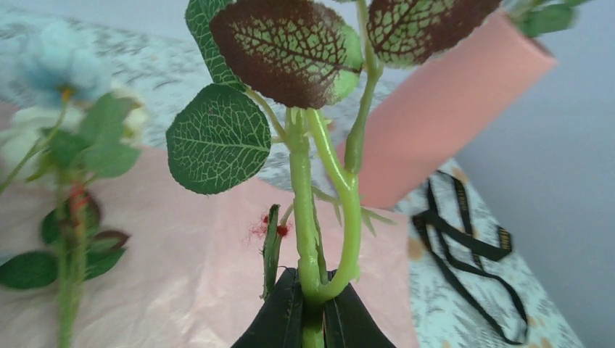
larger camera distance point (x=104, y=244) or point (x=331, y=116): Point (x=331, y=116)
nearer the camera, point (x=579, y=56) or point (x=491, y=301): Point (x=491, y=301)
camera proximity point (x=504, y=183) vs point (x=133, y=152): Point (x=133, y=152)
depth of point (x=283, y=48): 6.4 cm
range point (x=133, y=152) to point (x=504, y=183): 72.0 cm
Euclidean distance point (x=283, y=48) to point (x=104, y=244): 26.1 cm
